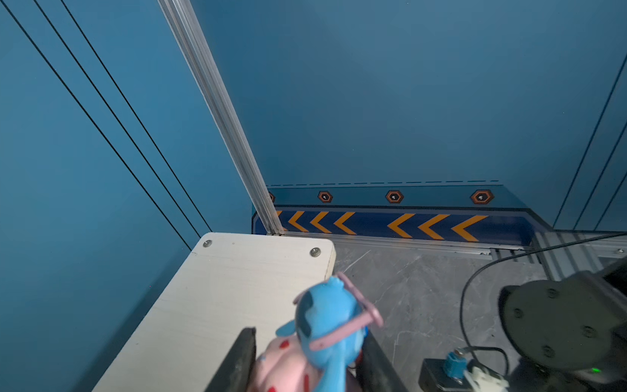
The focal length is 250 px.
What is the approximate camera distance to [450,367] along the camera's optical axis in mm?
223

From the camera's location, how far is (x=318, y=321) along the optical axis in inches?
2.89

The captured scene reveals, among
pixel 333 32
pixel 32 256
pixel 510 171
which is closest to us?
pixel 32 256

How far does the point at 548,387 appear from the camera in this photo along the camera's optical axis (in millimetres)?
223

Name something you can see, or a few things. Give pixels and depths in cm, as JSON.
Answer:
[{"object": "glossy blue figurine", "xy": [329, 316], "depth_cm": 7.4}]

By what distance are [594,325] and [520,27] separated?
0.432 metres

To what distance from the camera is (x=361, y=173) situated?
2.208 feet

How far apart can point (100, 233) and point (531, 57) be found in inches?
30.27

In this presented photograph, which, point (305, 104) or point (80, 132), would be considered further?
point (305, 104)

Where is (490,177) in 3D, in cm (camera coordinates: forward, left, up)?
(58.2, -39.8, 3.9)

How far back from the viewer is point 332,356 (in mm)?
69

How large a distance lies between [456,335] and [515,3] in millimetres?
549

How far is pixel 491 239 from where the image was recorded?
0.684m

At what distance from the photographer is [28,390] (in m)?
0.332

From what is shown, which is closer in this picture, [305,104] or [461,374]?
[461,374]

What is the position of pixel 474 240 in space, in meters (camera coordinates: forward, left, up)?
(0.699, -0.438, -0.114)

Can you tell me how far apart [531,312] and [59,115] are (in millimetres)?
602

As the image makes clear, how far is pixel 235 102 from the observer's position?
25.44 inches
